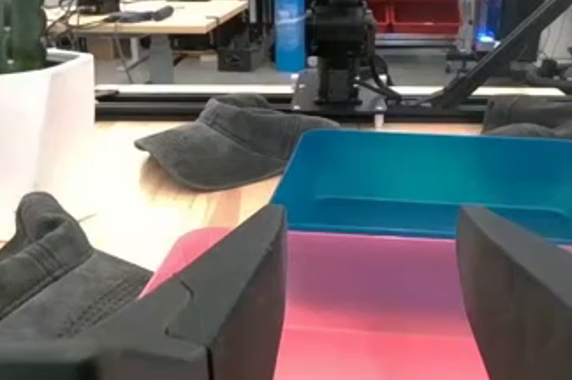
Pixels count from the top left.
If I wanted my jaws lined up with the blue box near (382, 183), how far would I slide sideways?
4.5 cm right
What distance along the pointing axis separates the jaws from the blue box near (382, 183)?
40.1 cm
